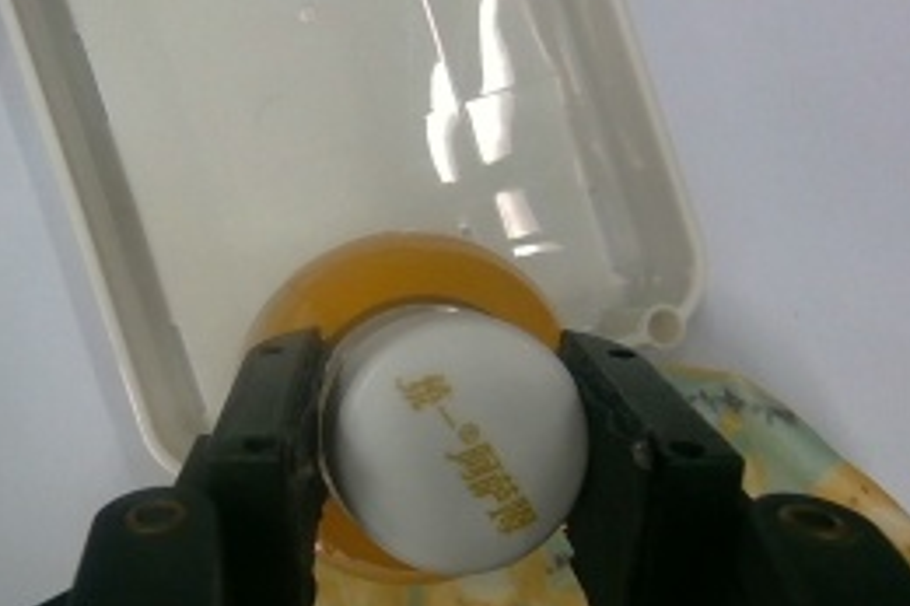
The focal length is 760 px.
Q: Let me know whether the white cap at pixel (x=453, y=422) exceeds 5 centimetres in width.
A: No.
